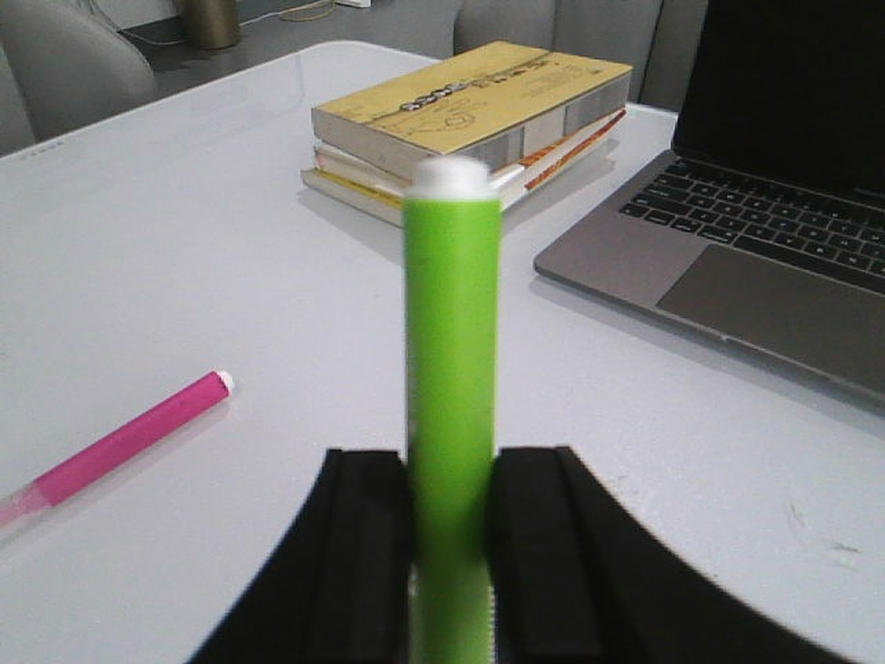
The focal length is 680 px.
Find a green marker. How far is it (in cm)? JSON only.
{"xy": [450, 206], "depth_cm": 9.3}
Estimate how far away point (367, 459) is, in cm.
11.0
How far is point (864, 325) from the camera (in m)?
0.38
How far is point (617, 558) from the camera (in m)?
0.08
